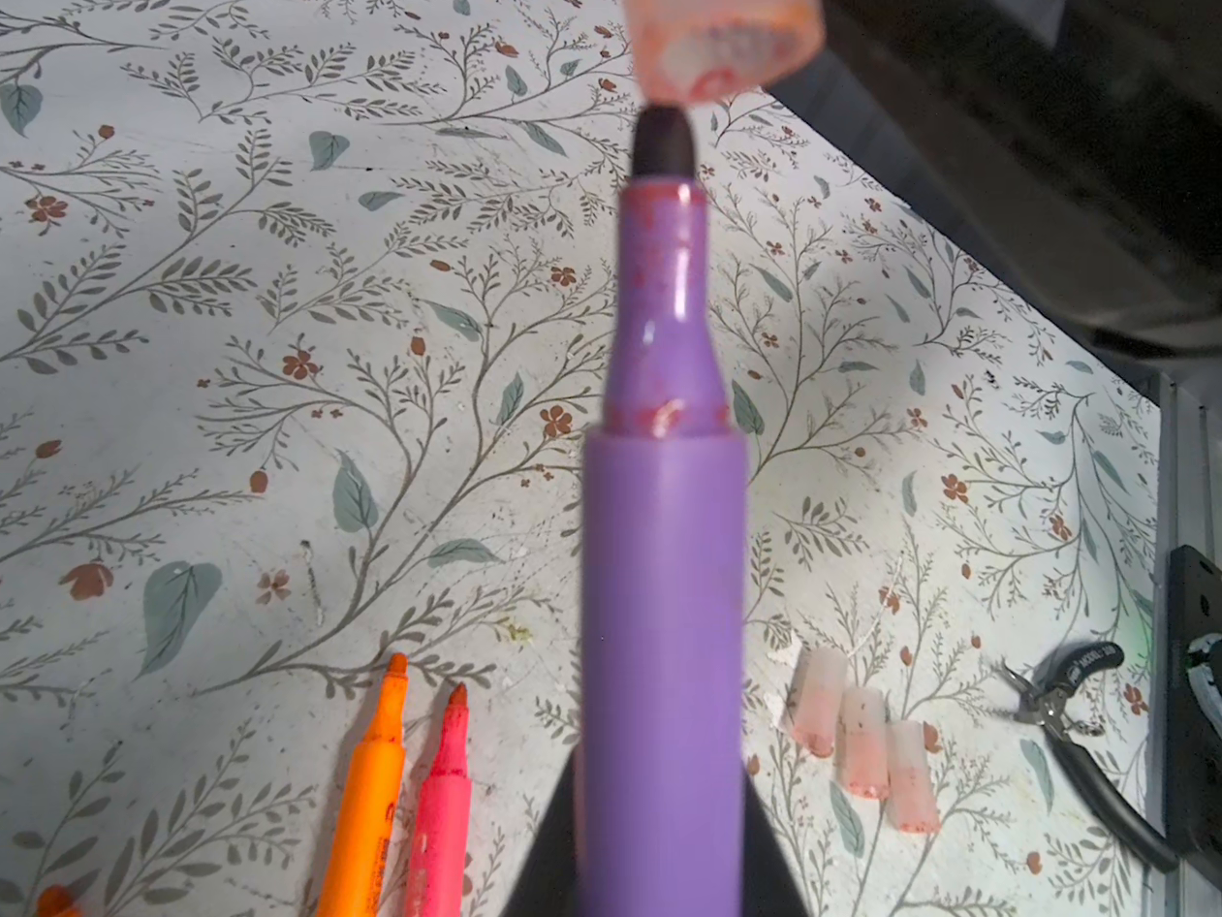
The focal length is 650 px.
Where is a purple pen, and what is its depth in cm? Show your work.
Position in the image: (664, 454)
Opposite edges: (583, 545), (744, 547)
Size in the image = sqrt((744 - 583)^2 + (547 - 545)^2) = 161 px
Real size ≈ 1.4 cm
Distance = focal length * real size / size in the image = 650 * 1.4 / 161 = 5.7 cm
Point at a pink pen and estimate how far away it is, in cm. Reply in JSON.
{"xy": [438, 845], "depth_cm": 7.9}
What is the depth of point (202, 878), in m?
0.172
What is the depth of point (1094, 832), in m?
0.286
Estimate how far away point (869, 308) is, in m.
0.450
